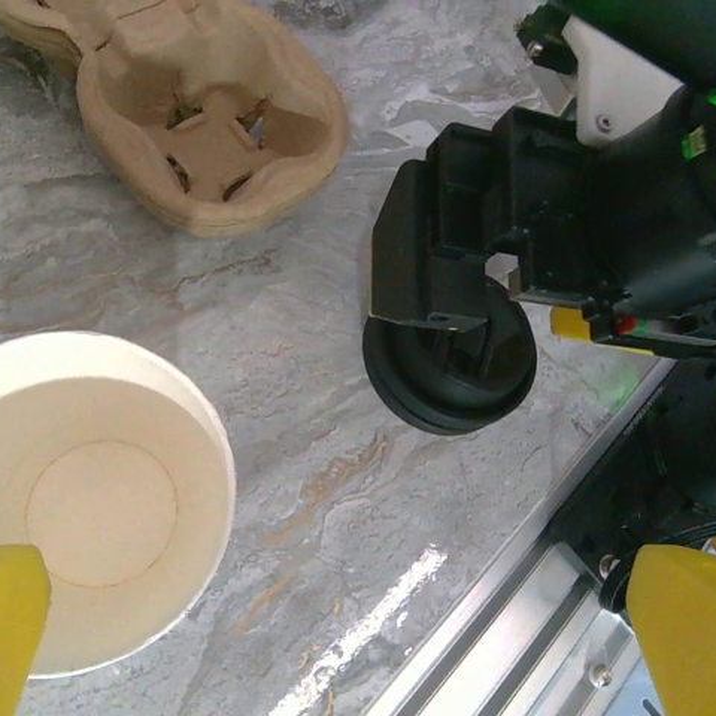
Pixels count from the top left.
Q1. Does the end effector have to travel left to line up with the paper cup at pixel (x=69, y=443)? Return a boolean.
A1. true

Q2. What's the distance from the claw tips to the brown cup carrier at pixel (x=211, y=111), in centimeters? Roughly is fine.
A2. 27

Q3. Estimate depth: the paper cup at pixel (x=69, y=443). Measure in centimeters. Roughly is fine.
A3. 25

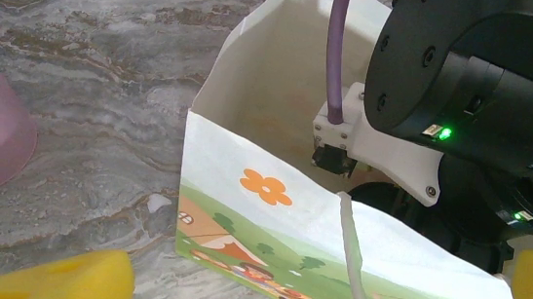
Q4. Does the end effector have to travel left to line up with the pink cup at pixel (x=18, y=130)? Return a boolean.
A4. true

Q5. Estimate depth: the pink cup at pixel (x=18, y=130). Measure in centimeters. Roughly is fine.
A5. 33

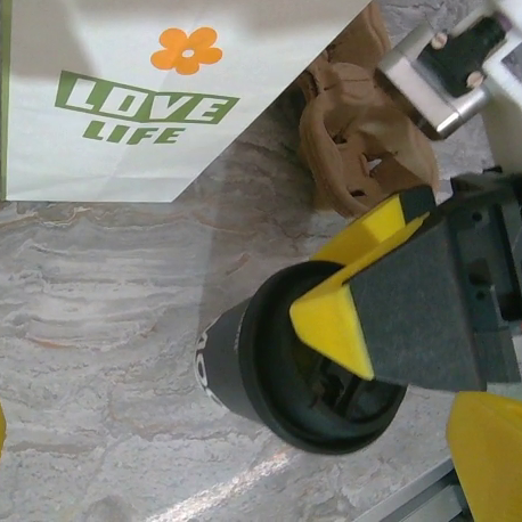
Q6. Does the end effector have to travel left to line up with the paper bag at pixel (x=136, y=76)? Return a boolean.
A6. true

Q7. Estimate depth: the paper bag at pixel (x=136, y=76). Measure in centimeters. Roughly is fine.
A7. 17

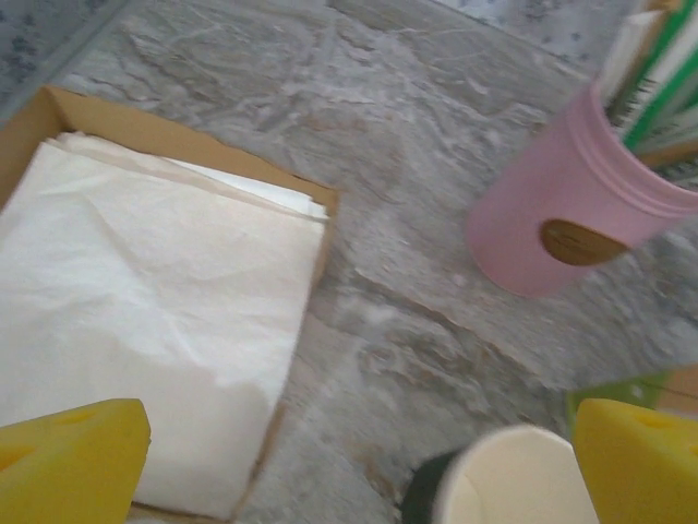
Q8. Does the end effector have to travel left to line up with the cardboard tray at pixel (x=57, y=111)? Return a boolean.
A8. true

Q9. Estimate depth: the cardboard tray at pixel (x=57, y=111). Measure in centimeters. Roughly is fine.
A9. 29

